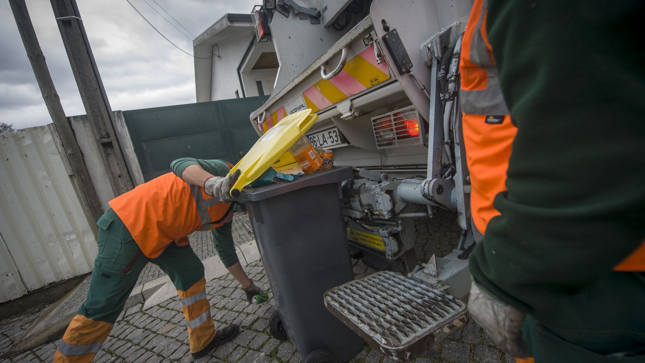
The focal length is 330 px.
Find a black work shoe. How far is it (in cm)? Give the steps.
Position in the image: (219, 339)
Opposite edges: (193, 357), (238, 327)
Apparent size = √((238 - 193)² + (357 - 327)²) = 54 px
Actual size ≈ 29.1 cm
Distance = focal length · actual size / apparent size = 330 · 29.1 / 54 = 177.8 cm
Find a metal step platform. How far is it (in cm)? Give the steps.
Position in the image: (396, 313)
Opposite edges: (324, 299), (465, 324)
Apparent size = √((465 - 324)² + (324 - 299)²) = 143 px
Actual size ≈ 44.2 cm
Distance = focal length · actual size / apparent size = 330 · 44.2 / 143 = 102.0 cm
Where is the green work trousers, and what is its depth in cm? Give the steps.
Position in the image: (128, 269)
Opposite edges: (91, 280), (194, 252)
Apparent size = √((194 - 91)² + (280 - 252)²) = 107 px
Actual size ≈ 48.5 cm
Distance = focal length · actual size / apparent size = 330 · 48.5 / 107 = 149.6 cm
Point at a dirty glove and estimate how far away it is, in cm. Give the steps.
Position in the image: (498, 321)
Opposite edges: (470, 286), (527, 356)
Apparent size = √((527 - 470)² + (356 - 286)²) = 90 px
Actual size ≈ 17.1 cm
Distance = focal length · actual size / apparent size = 330 · 17.1 / 90 = 62.7 cm
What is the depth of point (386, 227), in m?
1.559
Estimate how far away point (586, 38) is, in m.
0.490
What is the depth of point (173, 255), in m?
1.692
